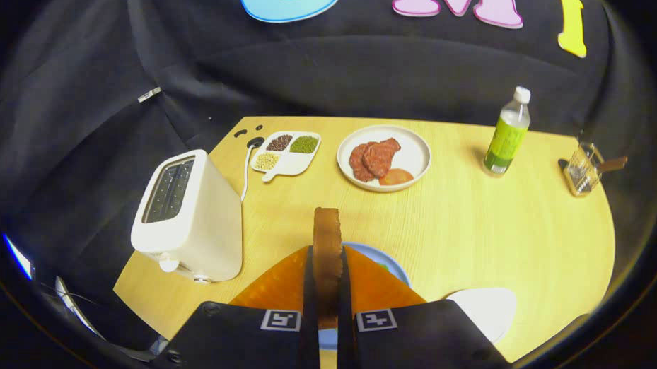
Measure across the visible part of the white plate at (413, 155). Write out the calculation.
True size ≈ 20.5 cm
Opposite edges: (336, 158), (431, 158)
Size in the image = 431 - 336 = 95 px
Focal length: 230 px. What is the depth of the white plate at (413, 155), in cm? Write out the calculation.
Distance from the camera = focal length × true size / size in the image = 230 × 20.5 / 95 = 49.6 cm
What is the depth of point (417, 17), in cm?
42.0
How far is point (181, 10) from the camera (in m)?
0.495
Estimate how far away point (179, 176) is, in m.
0.328
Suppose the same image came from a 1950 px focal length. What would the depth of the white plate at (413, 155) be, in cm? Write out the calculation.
Distance from the camera = focal length × true size / size in the image = 1950 × 20.5 / 95 = 420.8 cm
